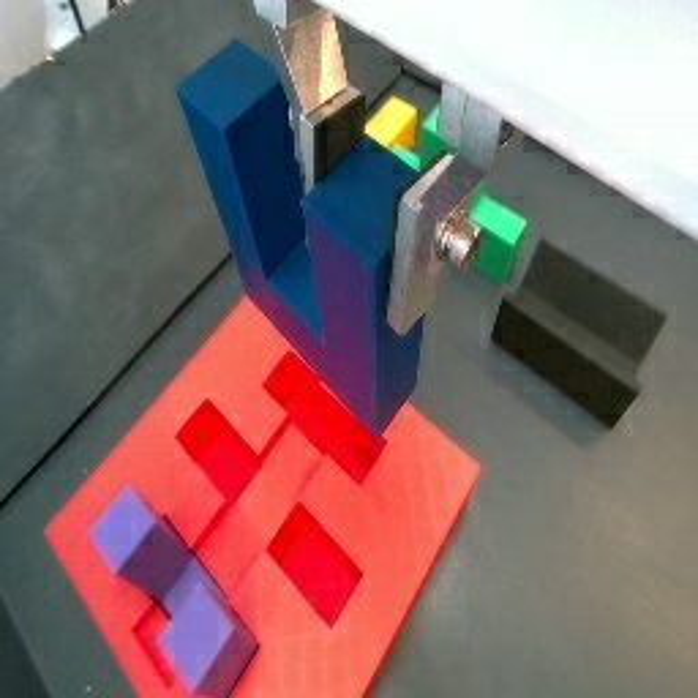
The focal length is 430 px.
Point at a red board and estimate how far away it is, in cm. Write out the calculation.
Position in the image: (325, 535)
Edge pixels: (134, 429), (389, 647)
Apparent span = √((389 - 134)² + (647 - 429)²) = 335 px
True span ≈ 22.8 cm
Depth = focal length · true span / apparent span = 430 · 22.8 / 335 = 29.3 cm
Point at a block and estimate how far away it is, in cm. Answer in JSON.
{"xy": [208, 644], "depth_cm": 22.3}
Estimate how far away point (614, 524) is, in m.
0.34
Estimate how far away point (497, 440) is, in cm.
37.4
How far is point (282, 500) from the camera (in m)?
0.32
